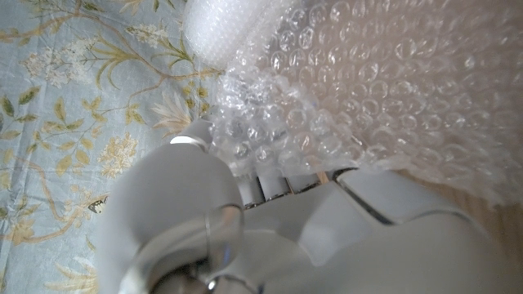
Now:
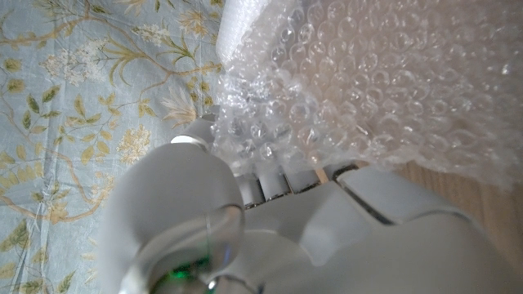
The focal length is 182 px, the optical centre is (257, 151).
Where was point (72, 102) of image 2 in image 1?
[52, 105]
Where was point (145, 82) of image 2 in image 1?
[135, 86]
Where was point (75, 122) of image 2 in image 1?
[53, 128]
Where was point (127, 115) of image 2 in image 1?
[112, 122]
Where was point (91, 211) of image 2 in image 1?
[61, 230]
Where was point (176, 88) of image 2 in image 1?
[170, 93]
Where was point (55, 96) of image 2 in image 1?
[33, 98]
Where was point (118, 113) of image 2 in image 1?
[102, 119]
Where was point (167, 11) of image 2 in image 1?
[167, 11]
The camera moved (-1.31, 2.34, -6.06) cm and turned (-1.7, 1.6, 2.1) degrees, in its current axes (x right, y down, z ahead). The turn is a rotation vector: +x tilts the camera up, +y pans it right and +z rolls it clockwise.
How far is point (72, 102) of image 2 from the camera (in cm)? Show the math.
In image 1: (52, 105)
Lens distortion: small
Without the rotation = (52, 105) rotated by (1.7, -1.6, -2.1) degrees = (37, 106)
Parallax in x = 37 - 72 = -35 px
Pixels from centre = 37 - 257 = -220 px
Depth = (focal length * move right - pixels from centre * move ahead) / parallax = (182 * (-1.31) - (-220) * (-6.06)) / (-35) = (-238.42 - 1333.2) / (-35) = -1571.62 / (-35) = 44.9 cm
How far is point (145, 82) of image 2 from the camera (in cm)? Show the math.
In image 1: (135, 86)
Lens distortion: small, but non-square pixels can throw off triangulation
Depth by eye: about 50.6 cm
